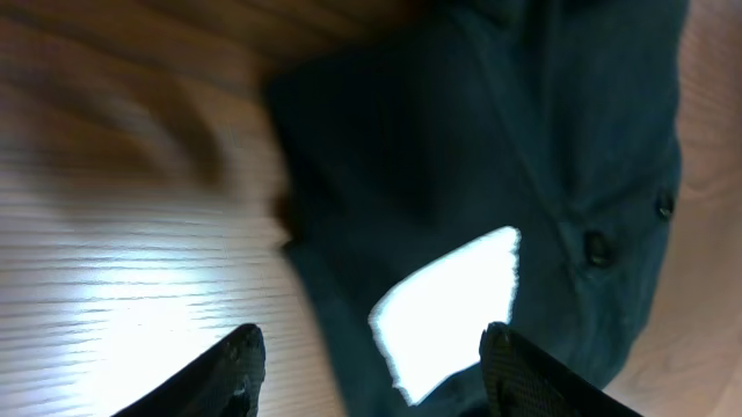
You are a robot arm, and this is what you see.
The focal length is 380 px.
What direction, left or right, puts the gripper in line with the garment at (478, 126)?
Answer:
right
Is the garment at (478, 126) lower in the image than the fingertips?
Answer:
no
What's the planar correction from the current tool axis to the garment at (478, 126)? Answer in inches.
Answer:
1.5 inches right, then 1.5 inches up
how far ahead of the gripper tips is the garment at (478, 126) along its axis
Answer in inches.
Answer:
2.6 inches
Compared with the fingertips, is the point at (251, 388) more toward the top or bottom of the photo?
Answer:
bottom
